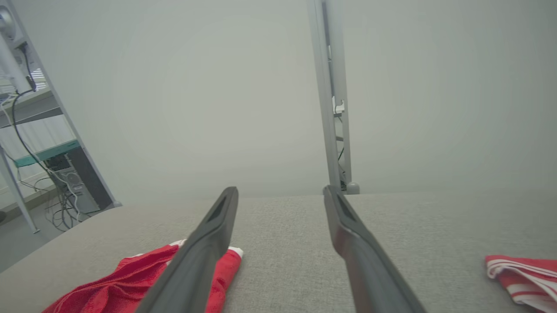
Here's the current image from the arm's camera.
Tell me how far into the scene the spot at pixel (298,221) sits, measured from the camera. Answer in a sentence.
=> The spot at pixel (298,221) is at a depth of 35.3 centimetres.
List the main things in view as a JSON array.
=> ["gripper fingers", "red and white cloths", "grey tabletop", "pale wall", "metal post", "cables"]
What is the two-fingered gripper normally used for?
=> It is used for grasping and holding objects.
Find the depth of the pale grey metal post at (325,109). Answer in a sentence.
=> The distance between the lens and the pale grey metal post at (325,109) is 47.2 centimetres.
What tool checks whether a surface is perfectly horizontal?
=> A spirit level
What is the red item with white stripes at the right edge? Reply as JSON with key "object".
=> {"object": "cloth"}
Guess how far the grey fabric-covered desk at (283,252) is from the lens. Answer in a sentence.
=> The camera is separated from the grey fabric-covered desk at (283,252) by 28.8 centimetres.
